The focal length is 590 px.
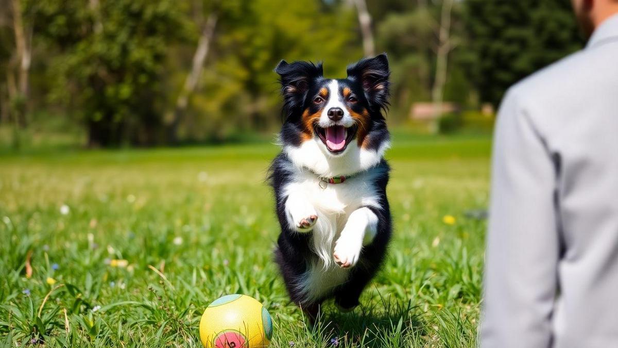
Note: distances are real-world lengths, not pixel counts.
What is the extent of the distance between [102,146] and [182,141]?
16.6ft

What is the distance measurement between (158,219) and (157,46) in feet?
67.0

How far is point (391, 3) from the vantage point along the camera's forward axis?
4994cm

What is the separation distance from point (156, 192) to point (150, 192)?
0.10 m

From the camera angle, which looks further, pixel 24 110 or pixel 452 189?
pixel 24 110

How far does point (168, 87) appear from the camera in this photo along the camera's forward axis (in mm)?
30453

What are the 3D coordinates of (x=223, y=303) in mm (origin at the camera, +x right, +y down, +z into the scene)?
(-413, 628, 2850)

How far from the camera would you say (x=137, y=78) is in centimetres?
2544

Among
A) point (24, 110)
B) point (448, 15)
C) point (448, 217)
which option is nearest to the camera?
point (448, 217)

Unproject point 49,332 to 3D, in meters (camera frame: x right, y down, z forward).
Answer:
(-1.37, 0.84, 3.12)

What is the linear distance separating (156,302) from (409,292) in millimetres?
1559

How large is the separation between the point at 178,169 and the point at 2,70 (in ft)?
56.4

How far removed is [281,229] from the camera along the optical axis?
10.3ft

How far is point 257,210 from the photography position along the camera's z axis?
24.4ft

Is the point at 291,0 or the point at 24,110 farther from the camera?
the point at 291,0

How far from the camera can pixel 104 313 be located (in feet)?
10.9

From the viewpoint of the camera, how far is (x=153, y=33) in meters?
26.1

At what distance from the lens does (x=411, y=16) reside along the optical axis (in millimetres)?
41969

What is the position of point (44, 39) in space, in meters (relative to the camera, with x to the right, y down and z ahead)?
(-11.38, -5.75, 25.28)

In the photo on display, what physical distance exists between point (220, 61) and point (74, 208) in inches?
1198

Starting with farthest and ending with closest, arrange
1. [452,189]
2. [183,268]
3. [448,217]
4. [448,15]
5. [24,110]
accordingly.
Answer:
[448,15], [24,110], [452,189], [448,217], [183,268]

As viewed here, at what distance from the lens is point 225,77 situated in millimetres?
33656

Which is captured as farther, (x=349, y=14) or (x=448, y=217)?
(x=349, y=14)
